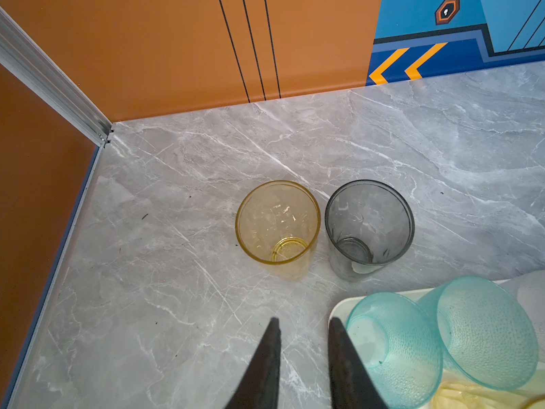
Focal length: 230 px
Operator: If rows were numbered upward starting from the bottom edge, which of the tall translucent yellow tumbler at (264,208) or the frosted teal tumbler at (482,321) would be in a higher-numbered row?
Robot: the tall translucent yellow tumbler
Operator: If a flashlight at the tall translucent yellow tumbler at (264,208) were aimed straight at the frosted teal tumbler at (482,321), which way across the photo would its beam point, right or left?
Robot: right
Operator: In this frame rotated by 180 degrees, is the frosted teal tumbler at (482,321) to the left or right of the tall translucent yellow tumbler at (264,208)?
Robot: left
